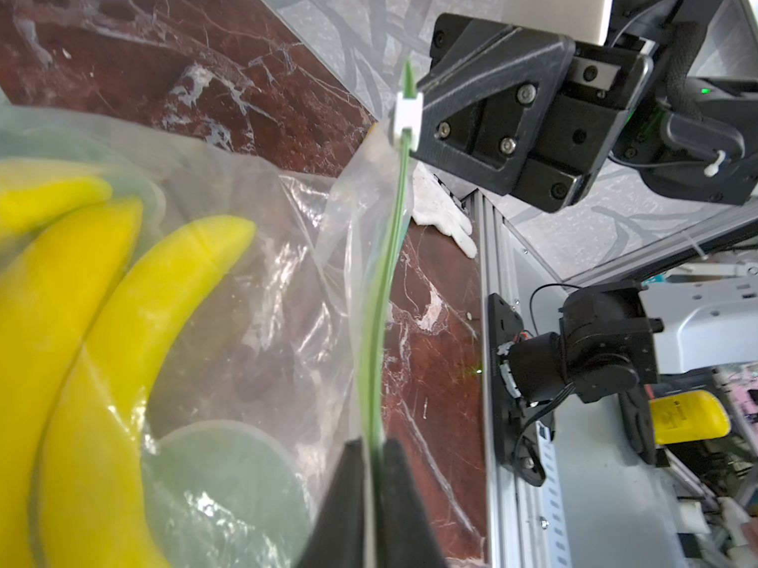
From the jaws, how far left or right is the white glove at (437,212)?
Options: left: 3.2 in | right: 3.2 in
right: 3.2 in
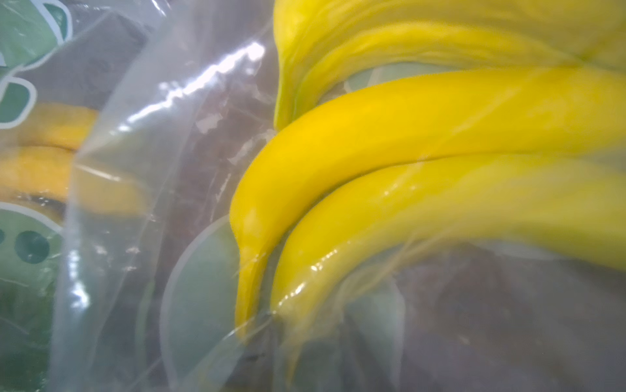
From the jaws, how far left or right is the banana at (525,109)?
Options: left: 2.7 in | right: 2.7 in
right: 2.7 in
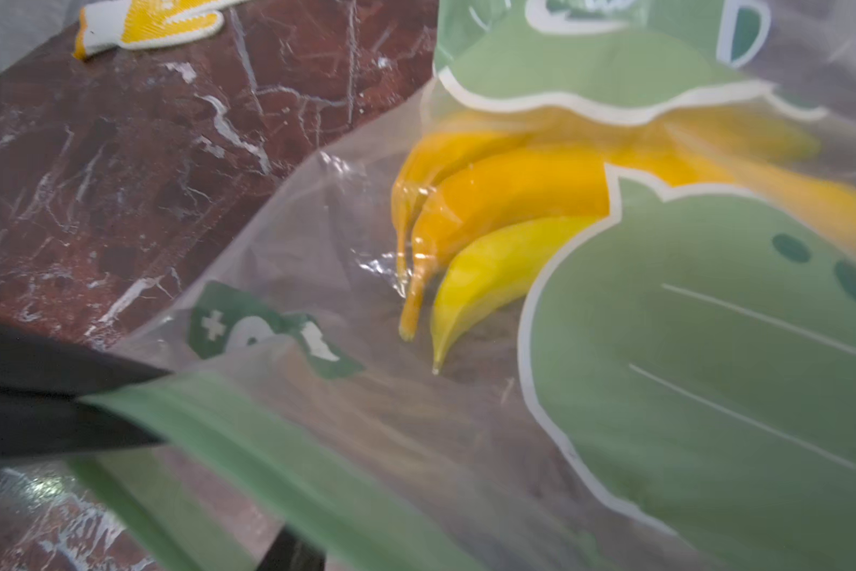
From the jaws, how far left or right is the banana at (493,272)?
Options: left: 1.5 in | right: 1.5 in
right: 1.5 in
